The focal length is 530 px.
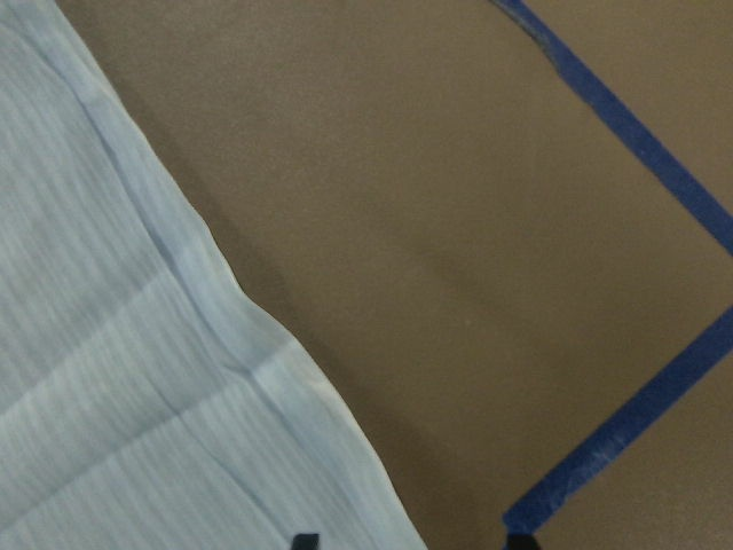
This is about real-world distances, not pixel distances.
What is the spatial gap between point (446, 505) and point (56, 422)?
12.7 cm

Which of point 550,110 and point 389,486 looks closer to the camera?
point 389,486

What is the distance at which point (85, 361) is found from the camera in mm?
172

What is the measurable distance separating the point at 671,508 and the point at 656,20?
6.68 inches

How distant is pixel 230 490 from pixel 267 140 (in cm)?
11.7

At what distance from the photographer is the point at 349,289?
17.9 cm

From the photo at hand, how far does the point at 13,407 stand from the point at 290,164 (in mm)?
121

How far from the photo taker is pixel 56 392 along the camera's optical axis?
17.1 centimetres

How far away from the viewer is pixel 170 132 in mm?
189

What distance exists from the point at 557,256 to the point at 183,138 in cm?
13.7

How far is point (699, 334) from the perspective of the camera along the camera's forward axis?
0.573 feet

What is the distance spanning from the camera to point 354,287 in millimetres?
179

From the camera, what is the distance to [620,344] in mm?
174

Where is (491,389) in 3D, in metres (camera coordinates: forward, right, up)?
(0.173, 0.040, -0.038)

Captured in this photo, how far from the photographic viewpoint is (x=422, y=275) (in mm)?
179

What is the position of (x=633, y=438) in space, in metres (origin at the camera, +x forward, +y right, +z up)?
(0.169, 0.085, -0.053)

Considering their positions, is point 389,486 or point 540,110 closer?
point 389,486

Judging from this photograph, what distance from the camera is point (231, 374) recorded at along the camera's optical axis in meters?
0.169

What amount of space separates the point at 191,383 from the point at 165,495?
0.035 meters

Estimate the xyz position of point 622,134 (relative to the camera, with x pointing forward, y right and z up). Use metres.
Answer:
(0.187, 0.090, 0.049)
